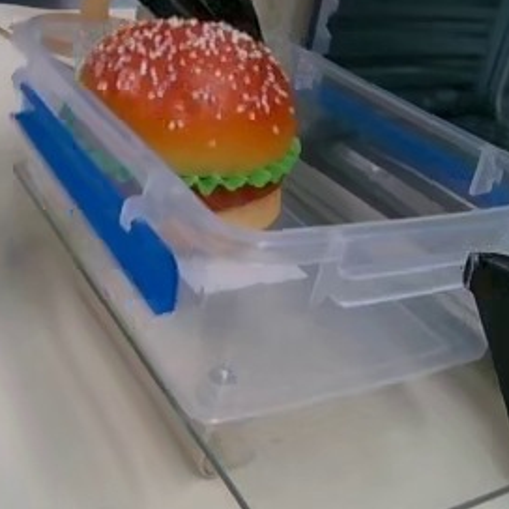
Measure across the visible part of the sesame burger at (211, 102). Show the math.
Actual size ≈ 8.5 cm
Edges: (132, 24), (286, 175)
Apparent size = √((286 - 132)² + (175 - 24)²) = 216 px
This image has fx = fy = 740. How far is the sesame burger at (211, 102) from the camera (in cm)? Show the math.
Distance from the camera = focal length · actual size / apparent size = 740 · 8.5 / 216 = 29.1 cm
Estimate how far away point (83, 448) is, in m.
0.24
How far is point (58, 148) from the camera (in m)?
0.27
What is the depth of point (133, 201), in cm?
21.6
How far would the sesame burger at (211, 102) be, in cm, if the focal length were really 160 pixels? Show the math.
Distance from the camera = focal length · actual size / apparent size = 160 · 8.5 / 216 = 6.3 cm
